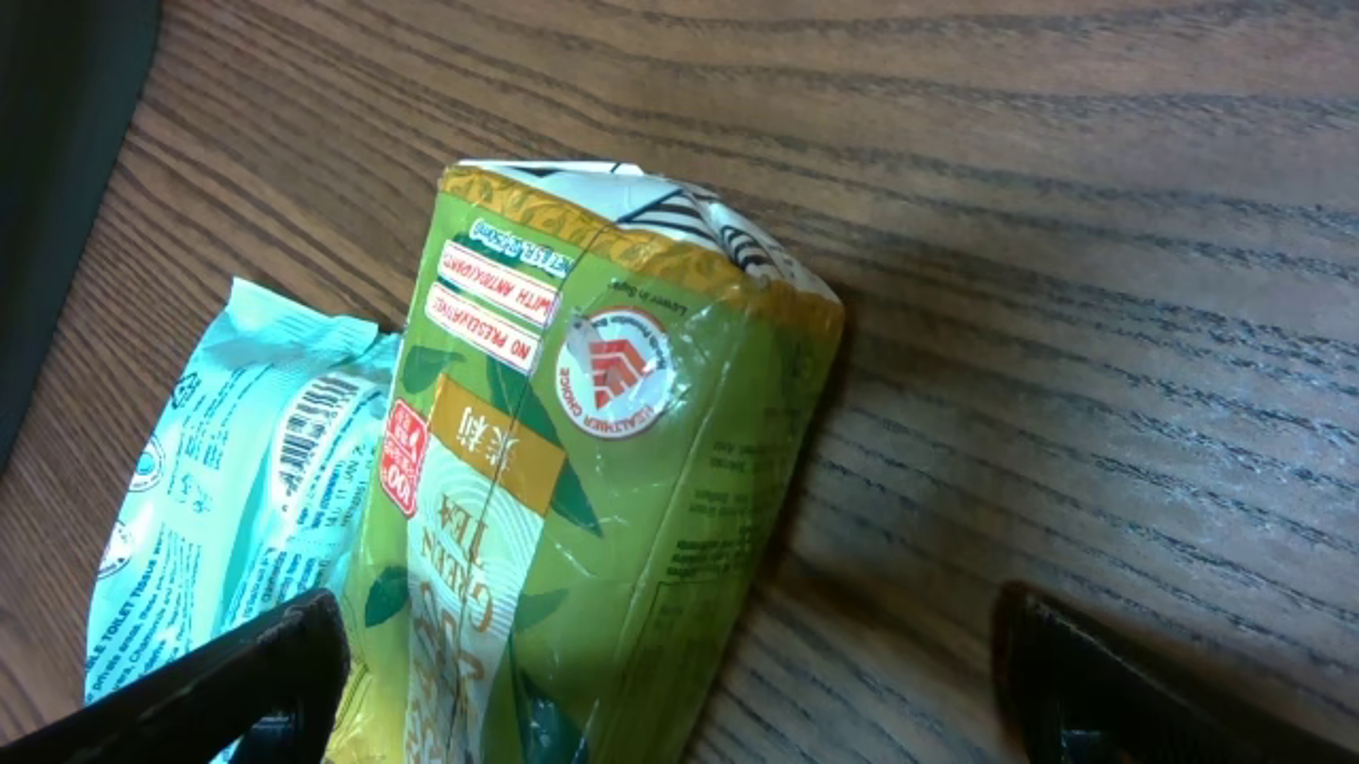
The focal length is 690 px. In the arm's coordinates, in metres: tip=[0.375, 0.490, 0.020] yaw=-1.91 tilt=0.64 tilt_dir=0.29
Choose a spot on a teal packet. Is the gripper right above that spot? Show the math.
Teal packet: pixel (234, 489)
Going straight down, the gripper lands at: (672, 631)
Gap right in the picture ≈ -0.091 m
Gap up in the picture ≈ 0.015 m
Picture right, in the arm's axes = (cos(yaw), sin(yaw)) = (cos(-1.91), sin(-1.91)) = (-0.333, -0.943)
Picture up, in the arm's axes = (-sin(yaw), cos(yaw)) = (0.943, -0.333)
Move = gap right × picture right + gap up × picture up = -0.091 × (-0.333, -0.943) + 0.015 × (0.943, -0.333) = (0.044, 0.081) m
Goal = tip + move = (0.375, 0.490) + (0.044, 0.081) = (0.419, 0.571) m
Length of the move = √(0.044² + 0.081²) = 0.092 m
Lined up (within 0.02 m)? 0.092 ≥ 0.02, so no
